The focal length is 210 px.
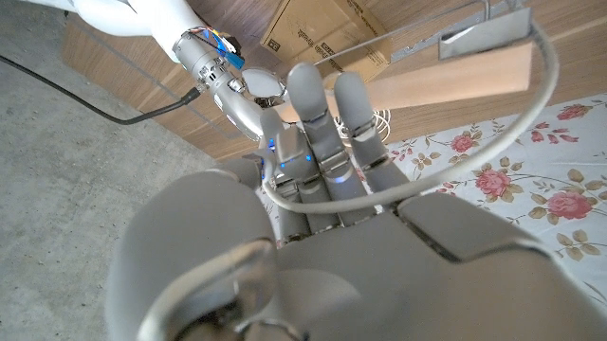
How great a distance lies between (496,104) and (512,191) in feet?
0.625

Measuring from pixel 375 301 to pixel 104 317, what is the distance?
93.7 centimetres

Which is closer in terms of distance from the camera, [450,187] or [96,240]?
[450,187]

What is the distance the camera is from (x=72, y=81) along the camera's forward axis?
26.12 inches

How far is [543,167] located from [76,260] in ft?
3.891

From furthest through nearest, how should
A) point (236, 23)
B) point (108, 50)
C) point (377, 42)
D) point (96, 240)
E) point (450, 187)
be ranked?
point (96, 240), point (108, 50), point (450, 187), point (236, 23), point (377, 42)

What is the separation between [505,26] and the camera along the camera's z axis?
5.48 inches

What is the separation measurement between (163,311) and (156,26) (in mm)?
404

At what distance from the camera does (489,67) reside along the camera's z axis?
0.145m

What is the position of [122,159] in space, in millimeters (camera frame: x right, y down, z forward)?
(-612, -52, 733)

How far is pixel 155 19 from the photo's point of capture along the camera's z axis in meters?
0.311

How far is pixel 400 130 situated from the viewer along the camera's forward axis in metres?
0.616

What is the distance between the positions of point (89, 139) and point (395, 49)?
0.905 m

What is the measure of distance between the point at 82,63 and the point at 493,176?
114.7cm

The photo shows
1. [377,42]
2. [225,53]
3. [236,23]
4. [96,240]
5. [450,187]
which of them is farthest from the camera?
[96,240]

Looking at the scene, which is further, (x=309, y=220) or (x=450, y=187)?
(x=450, y=187)

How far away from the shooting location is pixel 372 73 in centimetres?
41.1

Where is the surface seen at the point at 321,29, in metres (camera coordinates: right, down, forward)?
(0.038, -0.232, 0.365)

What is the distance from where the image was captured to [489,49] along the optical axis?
14.6cm

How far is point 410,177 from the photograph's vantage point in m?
0.591

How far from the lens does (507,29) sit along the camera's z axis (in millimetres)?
139

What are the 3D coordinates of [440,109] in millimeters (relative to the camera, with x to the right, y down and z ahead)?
(356, -154, 530)

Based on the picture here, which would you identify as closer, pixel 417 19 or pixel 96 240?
pixel 417 19
